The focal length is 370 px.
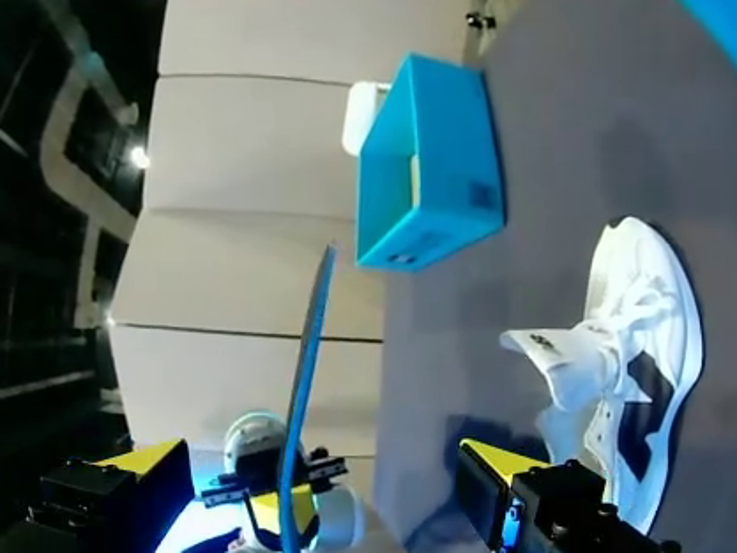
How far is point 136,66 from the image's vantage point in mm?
4438

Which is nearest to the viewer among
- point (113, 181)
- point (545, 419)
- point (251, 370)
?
point (545, 419)

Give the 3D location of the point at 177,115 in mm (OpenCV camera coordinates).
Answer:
(-1040, -941, 1768)

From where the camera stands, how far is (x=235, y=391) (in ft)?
5.60

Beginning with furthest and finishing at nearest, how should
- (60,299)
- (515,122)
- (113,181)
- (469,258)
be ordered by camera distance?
(113,181), (60,299), (469,258), (515,122)

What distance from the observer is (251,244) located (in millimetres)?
1876

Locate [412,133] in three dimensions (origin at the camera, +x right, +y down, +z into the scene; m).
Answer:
(0.103, -0.317, 0.782)

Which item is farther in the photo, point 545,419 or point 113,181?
point 113,181

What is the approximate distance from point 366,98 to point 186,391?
1811mm

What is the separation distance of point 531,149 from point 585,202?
0.14 metres

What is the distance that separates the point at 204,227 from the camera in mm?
1862

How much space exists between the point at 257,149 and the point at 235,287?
0.78 metres

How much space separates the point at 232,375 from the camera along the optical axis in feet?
5.50

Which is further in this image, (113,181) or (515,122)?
(113,181)

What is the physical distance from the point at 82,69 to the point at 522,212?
6.05 meters

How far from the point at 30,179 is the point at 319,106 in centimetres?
430.5

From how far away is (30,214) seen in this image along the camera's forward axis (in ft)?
11.18

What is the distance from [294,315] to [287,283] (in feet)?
0.57

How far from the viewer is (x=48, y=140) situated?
11.228ft

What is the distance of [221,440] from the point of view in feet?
5.82

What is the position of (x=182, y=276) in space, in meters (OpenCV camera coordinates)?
(-0.916, -0.013, 1.689)

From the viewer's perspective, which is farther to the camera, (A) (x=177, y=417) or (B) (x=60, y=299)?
(B) (x=60, y=299)

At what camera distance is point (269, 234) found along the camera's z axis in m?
1.94
